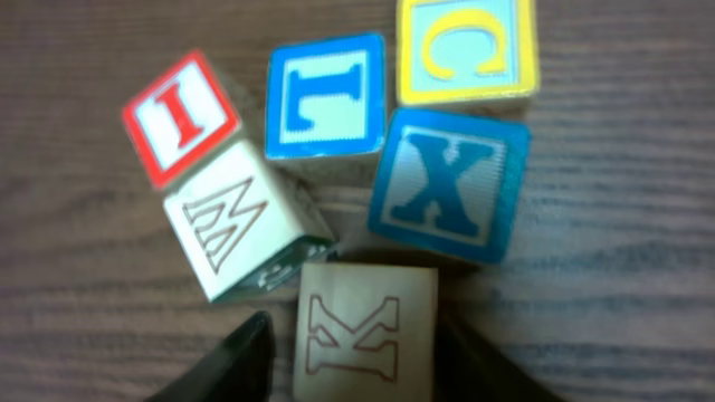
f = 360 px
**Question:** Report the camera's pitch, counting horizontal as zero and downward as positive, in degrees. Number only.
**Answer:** 73

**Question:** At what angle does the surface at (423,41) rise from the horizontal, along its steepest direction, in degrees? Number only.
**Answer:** 1

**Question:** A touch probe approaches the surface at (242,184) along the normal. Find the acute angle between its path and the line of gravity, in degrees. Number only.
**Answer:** 1

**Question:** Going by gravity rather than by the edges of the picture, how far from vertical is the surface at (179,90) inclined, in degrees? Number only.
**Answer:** 87

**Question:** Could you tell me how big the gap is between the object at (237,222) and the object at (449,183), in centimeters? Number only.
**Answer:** 1.5

